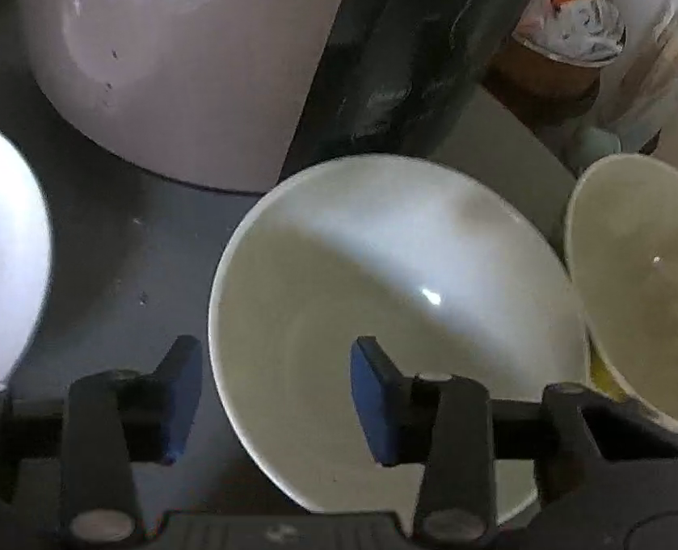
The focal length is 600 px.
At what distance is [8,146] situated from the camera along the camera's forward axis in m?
0.252

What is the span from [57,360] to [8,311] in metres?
0.033

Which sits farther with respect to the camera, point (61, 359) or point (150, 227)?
point (150, 227)

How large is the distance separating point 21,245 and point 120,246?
0.174ft

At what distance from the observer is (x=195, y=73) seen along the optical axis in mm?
213

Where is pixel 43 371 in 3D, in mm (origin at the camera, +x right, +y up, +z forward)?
(-134, -48, 251)

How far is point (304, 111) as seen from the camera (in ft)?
0.761

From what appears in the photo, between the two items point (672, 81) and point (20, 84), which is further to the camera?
point (672, 81)

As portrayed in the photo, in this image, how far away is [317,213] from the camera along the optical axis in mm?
248

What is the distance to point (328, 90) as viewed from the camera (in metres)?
0.219

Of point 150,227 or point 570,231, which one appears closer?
point 570,231

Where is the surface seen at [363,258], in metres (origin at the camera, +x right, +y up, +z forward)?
(0.011, 0.008, 0.274)

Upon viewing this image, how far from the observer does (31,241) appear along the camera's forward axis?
9.66 inches

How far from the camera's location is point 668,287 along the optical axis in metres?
0.337

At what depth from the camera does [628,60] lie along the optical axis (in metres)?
0.796

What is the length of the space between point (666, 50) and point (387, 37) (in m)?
0.663

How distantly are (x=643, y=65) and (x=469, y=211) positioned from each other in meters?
0.645

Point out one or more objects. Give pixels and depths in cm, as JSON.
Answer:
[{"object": "white bowl", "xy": [399, 315], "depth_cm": 28.3}, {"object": "rice cooker", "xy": [205, 32], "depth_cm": 19.4}, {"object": "cream bowl", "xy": [666, 299], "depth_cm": 33.8}]
